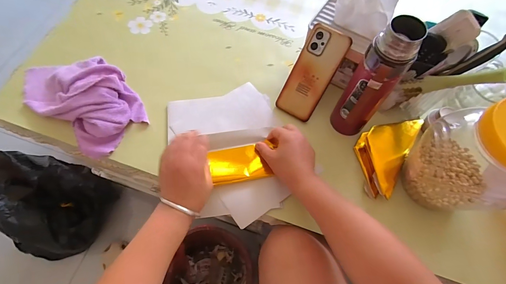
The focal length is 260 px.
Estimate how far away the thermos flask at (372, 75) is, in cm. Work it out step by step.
Edge pixels: (417, 18), (334, 129)
Physical size across the view: about 22.1 cm
Size in the image = sqrt((417 - 334)^2 + (129 - 18)^2) = 139 px
Distance = focal length * physical size / size in the image = 260 * 22.1 / 139 = 41.3 cm
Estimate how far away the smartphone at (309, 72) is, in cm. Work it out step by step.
Edge pixels: (335, 29), (287, 114)
Physical size across the view: about 18.2 cm
Size in the image = sqrt((335 - 287)^2 + (114 - 29)^2) = 98 px
Distance = focal length * physical size / size in the image = 260 * 18.2 / 98 = 48.3 cm
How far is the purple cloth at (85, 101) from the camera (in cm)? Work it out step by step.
Edge pixels: (28, 70), (118, 146)
Physical size across the view: about 23.1 cm
Size in the image = sqrt((118 - 28)^2 + (146 - 70)^2) = 118 px
Distance = focal length * physical size / size in the image = 260 * 23.1 / 118 = 50.9 cm
